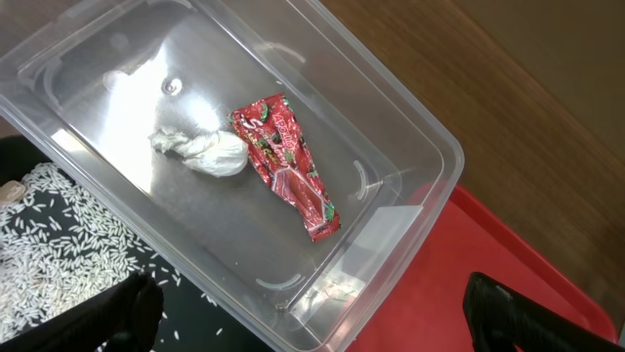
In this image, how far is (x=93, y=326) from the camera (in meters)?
0.068

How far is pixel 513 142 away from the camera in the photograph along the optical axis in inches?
15.27

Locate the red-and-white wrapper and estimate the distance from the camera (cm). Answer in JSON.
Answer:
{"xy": [287, 161], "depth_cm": 28.3}

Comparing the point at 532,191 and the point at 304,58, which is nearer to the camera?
the point at 304,58

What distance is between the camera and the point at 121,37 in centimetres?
28.0

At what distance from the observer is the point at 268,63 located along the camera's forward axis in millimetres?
309

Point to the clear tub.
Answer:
(409, 127)

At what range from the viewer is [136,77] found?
0.277 metres

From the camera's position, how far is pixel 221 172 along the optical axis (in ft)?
0.820

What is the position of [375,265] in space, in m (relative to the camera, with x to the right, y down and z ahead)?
(0.042, 0.060, 0.215)

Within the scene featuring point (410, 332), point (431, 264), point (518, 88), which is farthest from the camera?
point (518, 88)

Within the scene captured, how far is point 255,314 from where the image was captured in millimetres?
175

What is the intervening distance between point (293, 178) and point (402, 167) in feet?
0.343

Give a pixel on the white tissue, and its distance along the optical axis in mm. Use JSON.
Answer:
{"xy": [206, 152], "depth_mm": 246}

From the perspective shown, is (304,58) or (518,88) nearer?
(304,58)

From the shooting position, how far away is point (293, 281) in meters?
0.277

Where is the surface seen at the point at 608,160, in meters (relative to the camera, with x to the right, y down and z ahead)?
(0.404, -0.022, 0.429)

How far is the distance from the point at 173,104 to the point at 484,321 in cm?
28.0

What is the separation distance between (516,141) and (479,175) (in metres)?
0.077

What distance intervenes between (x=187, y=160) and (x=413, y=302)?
245mm
